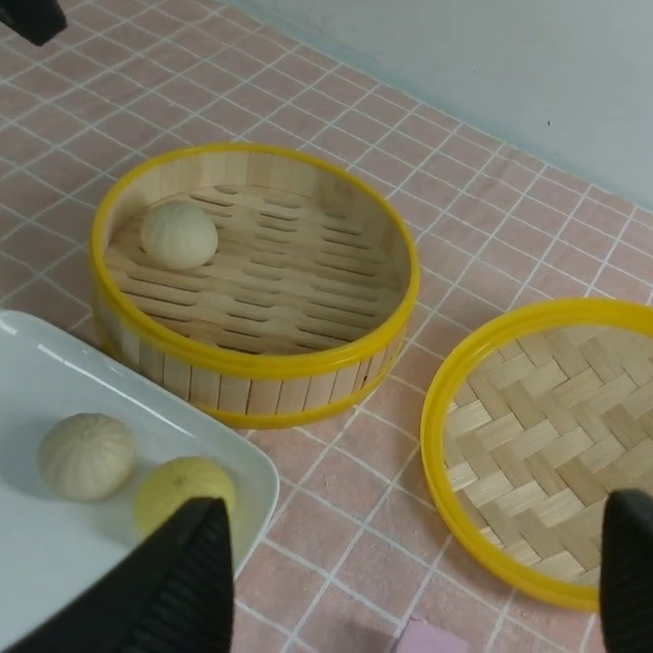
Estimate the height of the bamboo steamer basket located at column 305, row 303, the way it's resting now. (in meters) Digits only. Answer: 0.064
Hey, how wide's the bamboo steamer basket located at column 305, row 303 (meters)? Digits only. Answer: 0.230
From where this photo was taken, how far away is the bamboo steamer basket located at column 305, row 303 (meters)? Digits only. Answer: 0.593
